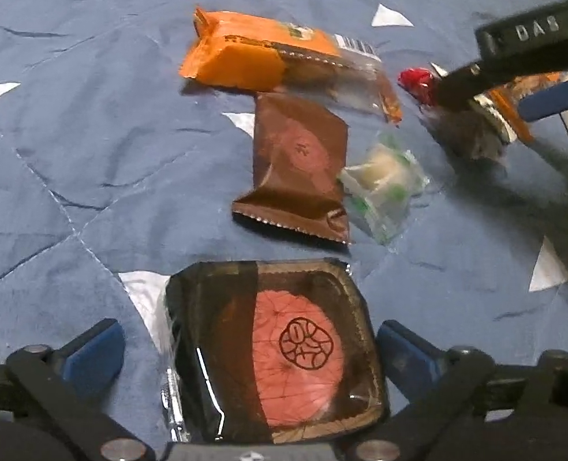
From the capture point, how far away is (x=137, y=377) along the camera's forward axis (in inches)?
5.56

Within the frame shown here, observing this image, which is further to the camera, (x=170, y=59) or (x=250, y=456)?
(x=170, y=59)

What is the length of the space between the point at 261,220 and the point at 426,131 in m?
0.143

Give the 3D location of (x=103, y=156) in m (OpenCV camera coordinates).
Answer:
(-0.081, -0.034, 0.180)

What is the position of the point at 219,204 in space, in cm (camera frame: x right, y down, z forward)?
(-2.8, -1.1, 18.8)

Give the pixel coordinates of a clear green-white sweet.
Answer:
(382, 180)

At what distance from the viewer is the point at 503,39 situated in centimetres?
18.1

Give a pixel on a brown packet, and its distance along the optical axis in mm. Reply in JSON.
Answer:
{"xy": [298, 174], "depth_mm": 197}

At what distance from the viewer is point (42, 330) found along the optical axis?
0.137 meters

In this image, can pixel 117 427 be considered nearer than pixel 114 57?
Yes

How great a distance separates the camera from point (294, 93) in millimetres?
237

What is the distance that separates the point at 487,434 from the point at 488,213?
0.679 ft

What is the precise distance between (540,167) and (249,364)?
0.884ft

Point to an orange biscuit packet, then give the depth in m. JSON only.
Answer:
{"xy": [270, 55], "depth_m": 0.217}

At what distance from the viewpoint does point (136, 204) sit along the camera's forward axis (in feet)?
0.573

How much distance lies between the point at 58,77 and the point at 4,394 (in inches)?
6.82

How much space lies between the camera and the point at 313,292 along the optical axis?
138mm

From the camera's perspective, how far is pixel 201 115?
0.690ft

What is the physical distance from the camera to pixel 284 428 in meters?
0.113

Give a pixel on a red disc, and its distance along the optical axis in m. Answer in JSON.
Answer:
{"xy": [281, 356], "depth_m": 0.124}

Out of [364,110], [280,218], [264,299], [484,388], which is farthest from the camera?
[364,110]
